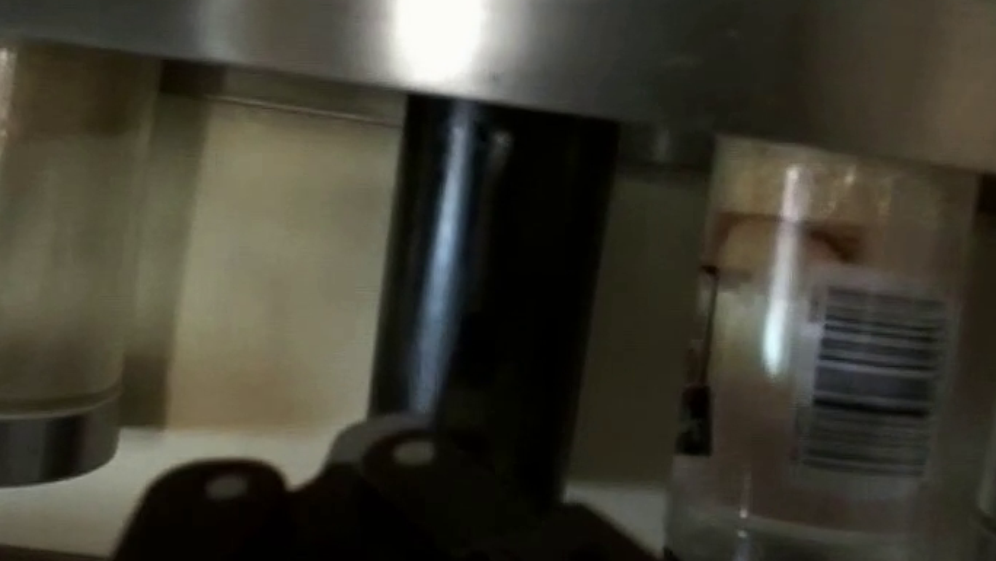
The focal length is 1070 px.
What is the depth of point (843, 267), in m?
0.164
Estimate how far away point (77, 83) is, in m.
0.194
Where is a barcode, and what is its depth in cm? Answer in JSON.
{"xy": [871, 353], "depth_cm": 16.4}
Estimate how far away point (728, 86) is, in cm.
14.9
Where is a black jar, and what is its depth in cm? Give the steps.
Position in the image: (500, 293)
Edges: (383, 286), (590, 314)
Apparent size = sqrt((590 - 383)**2 + (314 - 286)**2) = 209 px
Physical size ~ 3.8 cm
Depth = focal length * physical size / apparent size = 1070 * 3.8 / 209 = 19.5 cm
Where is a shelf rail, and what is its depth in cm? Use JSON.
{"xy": [565, 18], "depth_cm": 14.7}
